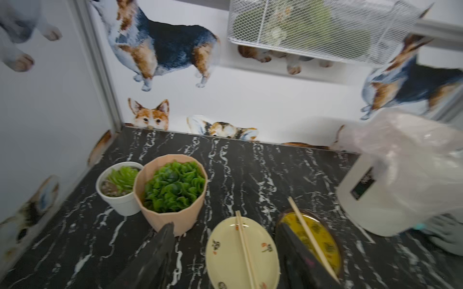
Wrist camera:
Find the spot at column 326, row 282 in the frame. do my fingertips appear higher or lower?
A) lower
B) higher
B
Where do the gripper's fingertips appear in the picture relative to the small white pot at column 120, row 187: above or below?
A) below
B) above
A
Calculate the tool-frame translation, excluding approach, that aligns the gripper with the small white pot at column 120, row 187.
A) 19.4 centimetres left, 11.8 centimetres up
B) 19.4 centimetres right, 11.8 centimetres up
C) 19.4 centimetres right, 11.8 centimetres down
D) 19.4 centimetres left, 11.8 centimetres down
D
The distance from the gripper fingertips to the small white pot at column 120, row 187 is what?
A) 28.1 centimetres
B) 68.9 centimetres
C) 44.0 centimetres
A
